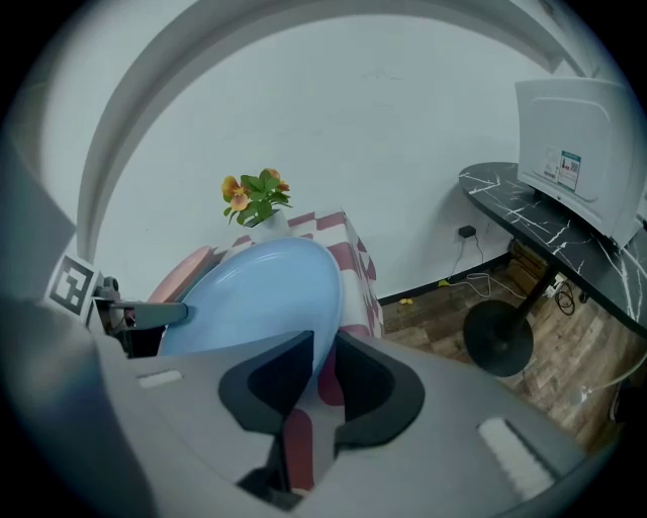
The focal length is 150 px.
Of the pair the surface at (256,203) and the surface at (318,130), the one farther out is the surface at (318,130).
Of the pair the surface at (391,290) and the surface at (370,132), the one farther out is the surface at (391,290).
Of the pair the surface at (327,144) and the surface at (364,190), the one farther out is the surface at (364,190).
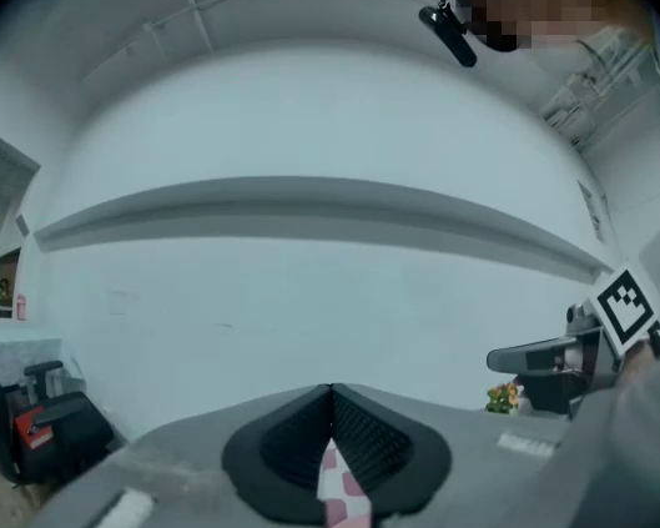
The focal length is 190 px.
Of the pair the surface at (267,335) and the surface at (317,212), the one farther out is the surface at (317,212).
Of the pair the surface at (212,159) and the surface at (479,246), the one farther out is the surface at (479,246).
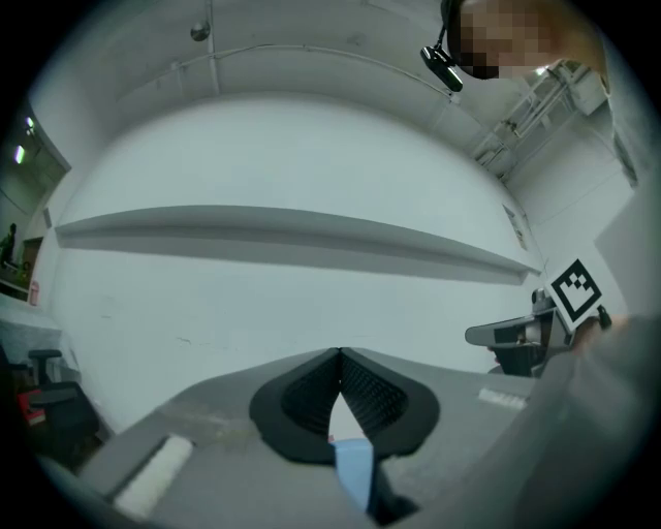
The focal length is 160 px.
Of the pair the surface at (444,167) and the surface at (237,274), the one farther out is the surface at (444,167).
